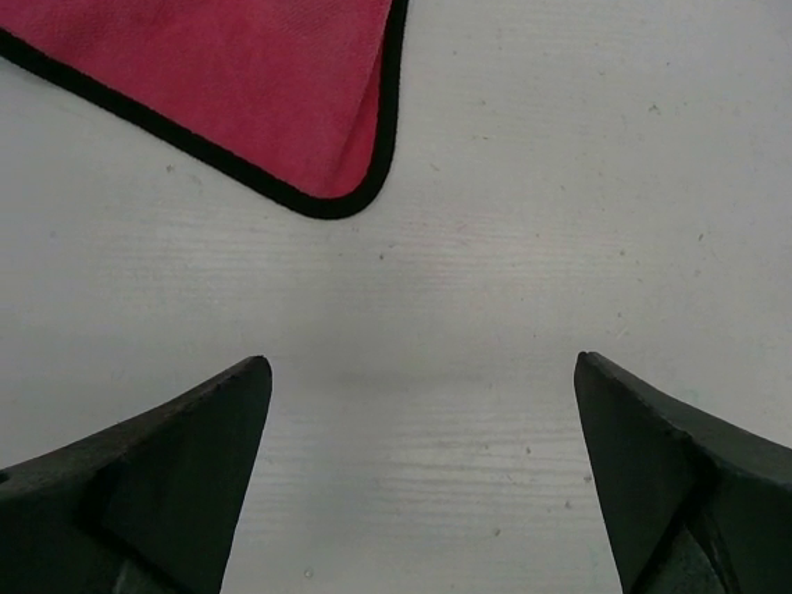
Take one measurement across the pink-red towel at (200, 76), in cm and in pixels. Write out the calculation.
True size ≈ 15.3 cm
Opposite edges: (43, 76), (398, 76)
Size in the image = 398 − 43 = 355 px
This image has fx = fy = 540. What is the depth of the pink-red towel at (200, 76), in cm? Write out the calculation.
Distance from the camera = focal length × true size / size in the image = 540 × 15.3 / 355 = 23.3 cm
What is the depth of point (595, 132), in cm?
27.2
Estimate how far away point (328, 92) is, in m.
0.244
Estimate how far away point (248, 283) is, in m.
0.242
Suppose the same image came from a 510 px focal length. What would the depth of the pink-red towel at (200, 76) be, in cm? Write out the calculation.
Distance from the camera = focal length × true size / size in the image = 510 × 15.3 / 355 = 22.0 cm
